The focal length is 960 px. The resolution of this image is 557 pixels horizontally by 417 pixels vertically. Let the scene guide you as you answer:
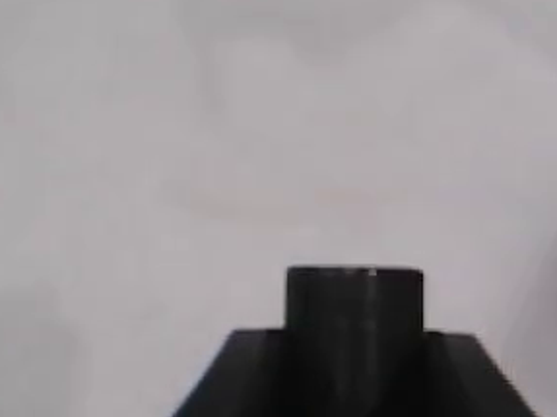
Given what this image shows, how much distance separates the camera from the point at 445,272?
0.354 meters

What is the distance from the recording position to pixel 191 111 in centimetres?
36.4

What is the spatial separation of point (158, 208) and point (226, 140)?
38 mm

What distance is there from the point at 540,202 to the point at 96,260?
0.563 feet

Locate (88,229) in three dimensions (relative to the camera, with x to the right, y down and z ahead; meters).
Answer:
(-0.065, 0.007, 0.337)

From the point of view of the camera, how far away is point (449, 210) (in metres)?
0.365

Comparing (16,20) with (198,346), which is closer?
(198,346)

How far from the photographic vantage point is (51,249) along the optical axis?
0.331m

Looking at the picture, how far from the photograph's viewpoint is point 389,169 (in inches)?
14.51

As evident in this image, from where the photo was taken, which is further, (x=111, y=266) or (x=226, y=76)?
(x=226, y=76)

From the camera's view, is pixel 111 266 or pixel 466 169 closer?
pixel 111 266

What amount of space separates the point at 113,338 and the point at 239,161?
0.080 meters

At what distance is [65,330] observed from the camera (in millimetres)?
321

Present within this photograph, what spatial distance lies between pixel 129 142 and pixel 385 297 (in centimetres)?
25.6

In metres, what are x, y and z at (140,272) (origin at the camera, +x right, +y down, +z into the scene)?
(-0.047, 0.022, 0.333)

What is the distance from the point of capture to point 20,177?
341mm

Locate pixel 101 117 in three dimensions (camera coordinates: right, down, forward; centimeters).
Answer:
(-6.5, -3.4, 35.6)

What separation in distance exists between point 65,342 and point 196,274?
4.8cm

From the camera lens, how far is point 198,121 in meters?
0.362

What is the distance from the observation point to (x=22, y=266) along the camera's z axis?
0.327 m

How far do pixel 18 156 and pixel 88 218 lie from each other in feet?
0.110
